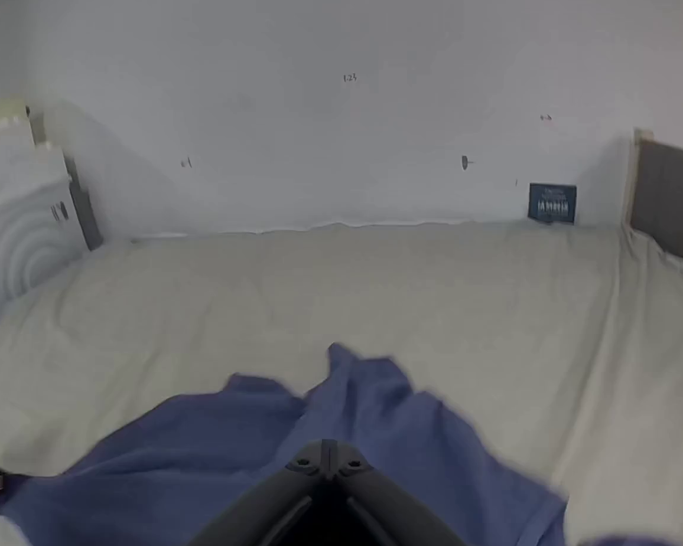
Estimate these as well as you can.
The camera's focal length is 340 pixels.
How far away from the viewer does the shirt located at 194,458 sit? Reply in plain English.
Close to 29.9cm.
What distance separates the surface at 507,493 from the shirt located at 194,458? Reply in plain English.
Approximately 31.7cm.
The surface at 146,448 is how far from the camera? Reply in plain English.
30.3cm from the camera.
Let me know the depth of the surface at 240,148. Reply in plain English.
I'd estimate 108.7cm.
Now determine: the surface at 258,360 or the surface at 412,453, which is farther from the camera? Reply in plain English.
The surface at 258,360, it's more distant.
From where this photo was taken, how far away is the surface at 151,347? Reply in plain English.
It's about 50.5cm away.
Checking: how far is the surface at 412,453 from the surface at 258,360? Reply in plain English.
The distance is about 25.7cm.
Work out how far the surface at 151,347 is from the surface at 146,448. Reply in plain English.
~23.8cm
